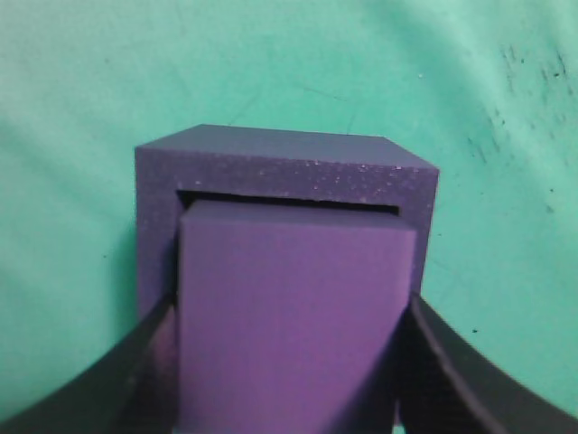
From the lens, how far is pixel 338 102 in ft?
0.623

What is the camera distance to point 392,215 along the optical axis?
11.7cm

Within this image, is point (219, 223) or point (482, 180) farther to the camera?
point (482, 180)

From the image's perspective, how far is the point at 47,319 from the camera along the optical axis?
0.724 ft

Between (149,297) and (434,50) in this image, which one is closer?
(149,297)

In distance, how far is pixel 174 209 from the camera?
120 mm

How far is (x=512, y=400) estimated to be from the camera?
73 millimetres

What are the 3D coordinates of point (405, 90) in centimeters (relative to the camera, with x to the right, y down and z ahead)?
(4.8, -4.6, 18.8)

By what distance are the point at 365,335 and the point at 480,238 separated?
11.8 cm

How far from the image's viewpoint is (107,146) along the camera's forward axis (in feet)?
0.651

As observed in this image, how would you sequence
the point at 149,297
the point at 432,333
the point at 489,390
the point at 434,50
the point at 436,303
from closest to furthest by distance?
the point at 489,390 < the point at 432,333 < the point at 149,297 < the point at 434,50 < the point at 436,303

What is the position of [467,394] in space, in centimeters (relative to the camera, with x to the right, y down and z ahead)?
(3.0, 3.3, 7.5)

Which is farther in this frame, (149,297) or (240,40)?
(240,40)

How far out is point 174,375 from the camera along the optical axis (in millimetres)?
103

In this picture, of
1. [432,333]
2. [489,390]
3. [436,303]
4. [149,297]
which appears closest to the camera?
[489,390]

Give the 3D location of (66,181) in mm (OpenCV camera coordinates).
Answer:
(-102, -9, 203)

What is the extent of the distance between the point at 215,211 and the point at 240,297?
22mm

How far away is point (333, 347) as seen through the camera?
0.353 ft

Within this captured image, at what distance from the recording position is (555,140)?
190 millimetres

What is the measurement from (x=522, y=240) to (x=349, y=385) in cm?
13.2

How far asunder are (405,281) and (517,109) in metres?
0.121

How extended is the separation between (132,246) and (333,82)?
11.9cm

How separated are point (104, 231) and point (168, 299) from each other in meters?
0.110
